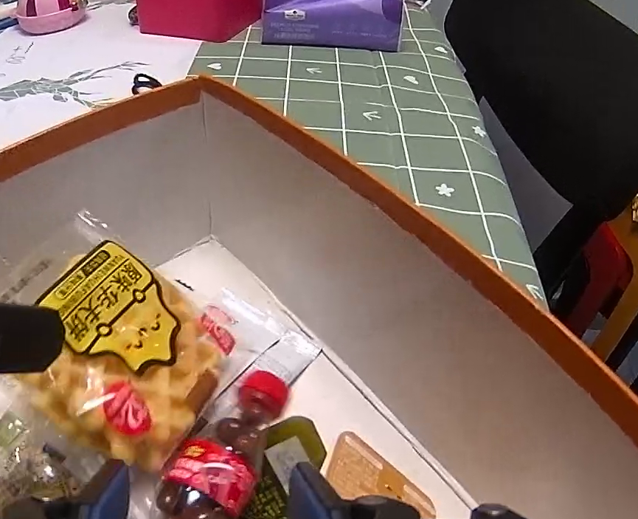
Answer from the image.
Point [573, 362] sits 16.1 centimetres from the camera.
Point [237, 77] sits 51.2 centimetres from the camera.
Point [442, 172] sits 41.9 centimetres from the camera.
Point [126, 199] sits 27.5 centimetres from the camera.
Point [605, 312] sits 82.3 centimetres from the camera.
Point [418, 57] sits 58.5 centimetres from the camera.
